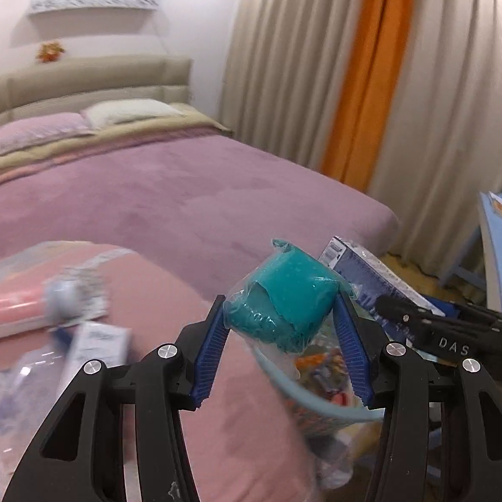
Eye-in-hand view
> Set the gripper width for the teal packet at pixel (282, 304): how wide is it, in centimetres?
4.0
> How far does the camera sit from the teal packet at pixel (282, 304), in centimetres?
11.1
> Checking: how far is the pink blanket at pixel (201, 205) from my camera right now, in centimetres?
87.9
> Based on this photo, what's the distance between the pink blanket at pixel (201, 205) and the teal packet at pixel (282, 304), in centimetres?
83.1
